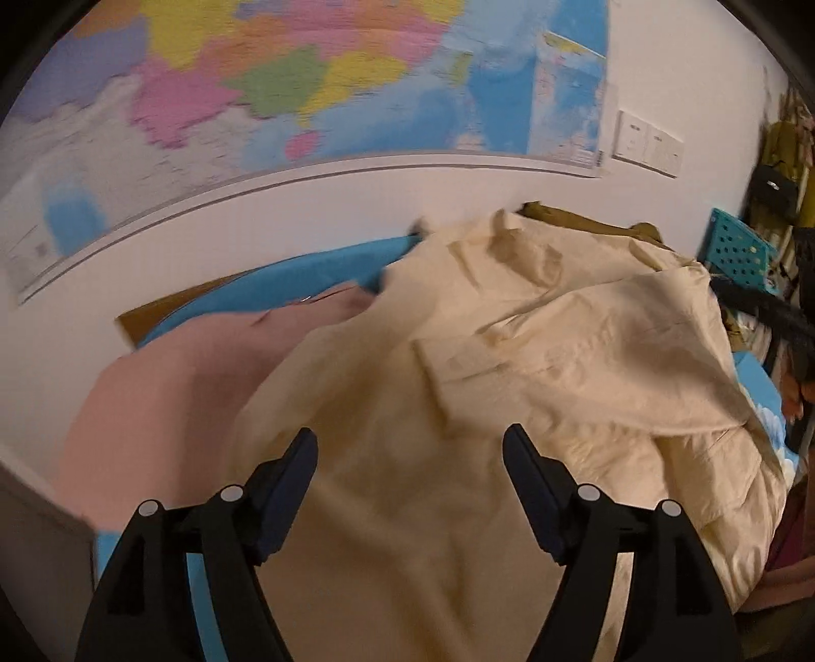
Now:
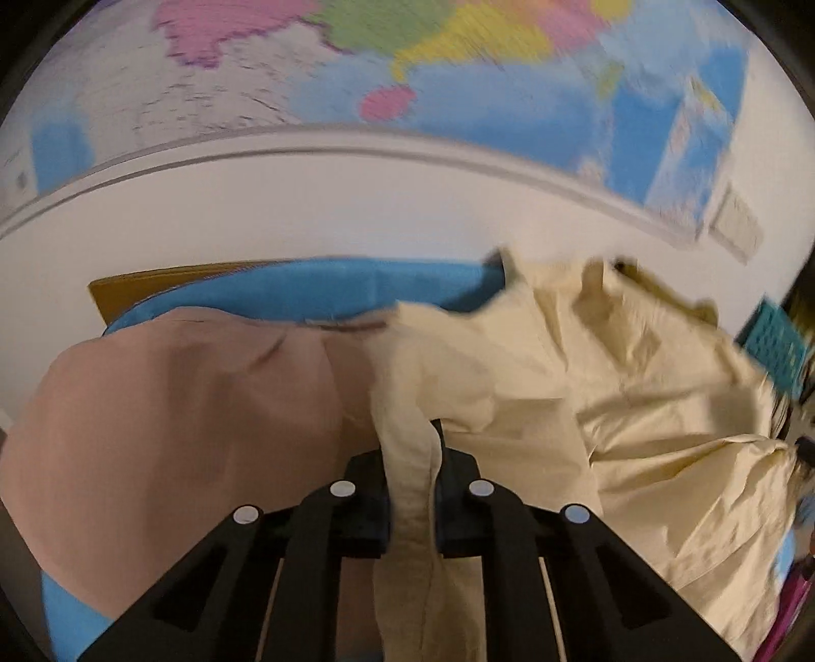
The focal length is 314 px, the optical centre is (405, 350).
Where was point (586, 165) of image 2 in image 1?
[461, 140]
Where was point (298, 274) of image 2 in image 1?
[272, 275]
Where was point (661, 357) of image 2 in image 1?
[569, 266]
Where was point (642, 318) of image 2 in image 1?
[542, 241]
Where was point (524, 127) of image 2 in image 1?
[402, 130]
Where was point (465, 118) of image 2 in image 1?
[358, 138]
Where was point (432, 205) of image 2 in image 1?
[353, 204]
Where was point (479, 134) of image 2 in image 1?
[371, 146]
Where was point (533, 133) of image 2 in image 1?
[410, 132]
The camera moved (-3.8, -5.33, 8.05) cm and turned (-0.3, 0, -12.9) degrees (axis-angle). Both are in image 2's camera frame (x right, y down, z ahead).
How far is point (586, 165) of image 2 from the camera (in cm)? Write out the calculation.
In image 1: (461, 140)
Lens distortion: too large to triangulate
Depth by eye ≈ 18.7 cm
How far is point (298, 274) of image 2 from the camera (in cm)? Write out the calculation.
In image 1: (272, 275)
Lens distortion: too large to triangulate
Depth by eye ≈ 22.6 cm
